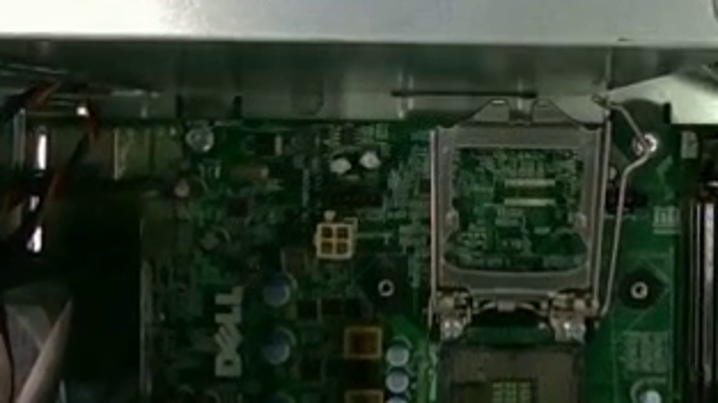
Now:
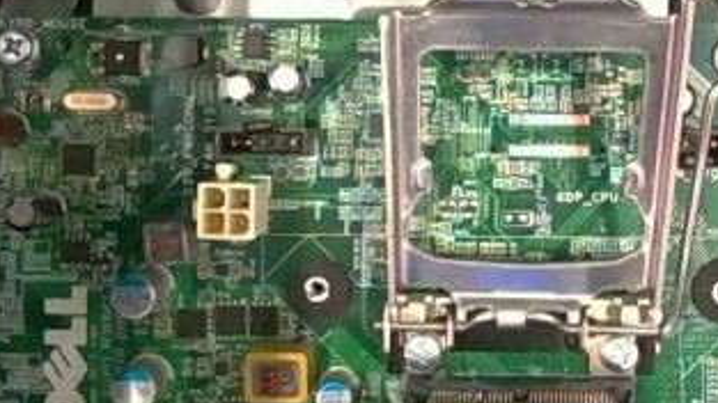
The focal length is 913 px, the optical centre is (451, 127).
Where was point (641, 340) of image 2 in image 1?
[586, 319]
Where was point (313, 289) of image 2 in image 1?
[383, 288]
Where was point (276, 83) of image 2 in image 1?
[364, 163]
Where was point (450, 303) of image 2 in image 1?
[469, 296]
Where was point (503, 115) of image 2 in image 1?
[501, 180]
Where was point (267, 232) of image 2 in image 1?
[354, 252]
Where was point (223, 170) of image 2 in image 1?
[329, 215]
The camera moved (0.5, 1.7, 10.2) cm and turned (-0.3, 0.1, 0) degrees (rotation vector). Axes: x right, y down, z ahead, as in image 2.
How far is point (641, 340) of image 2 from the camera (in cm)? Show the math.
In image 1: (586, 319)
Lens distortion: small
Corrected for the turn = (586, 319) rotated by (0.3, -0.1, 0) degrees = (584, 314)
Disparity in x = 584 - 641 = -57 px
Pixels from centre = 584 - 451 = 133 px
Depth = (focal length · move right - pixels from centre · move ahead) / disparity = (913 · 0.5 - 133 · 10.2) / (-57) = (456.5 - 1356.6) / (-57) = -900.1 / (-57) = 15.8 cm
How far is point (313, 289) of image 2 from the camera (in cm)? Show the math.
In image 1: (383, 288)
Lens distortion: small
Corrected for the turn = (383, 288) rotated by (0.3, -0.1, 0) degrees = (381, 283)
Disparity in x = 381 - 313 = 68 px
Pixels from centre = 381 - 451 = -70 px
Depth = (focal length · move right - pixels from centre · move ahead) / disparity = (913 · 0.5 - (-70) · 10.2) / 68 = (456.5 - (-714)) / 68 = 1170.5 / 68 = 17.2 cm
